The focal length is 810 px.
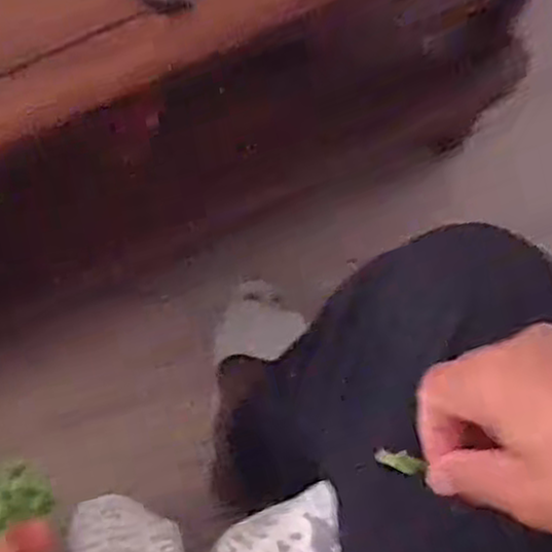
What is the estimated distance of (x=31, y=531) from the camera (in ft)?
0.856

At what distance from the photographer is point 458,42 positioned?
0.934 meters

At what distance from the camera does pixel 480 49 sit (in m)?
0.934

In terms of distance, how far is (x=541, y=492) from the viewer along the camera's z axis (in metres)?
0.326

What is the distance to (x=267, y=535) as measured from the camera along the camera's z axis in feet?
1.677

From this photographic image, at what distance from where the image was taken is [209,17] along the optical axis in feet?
2.309
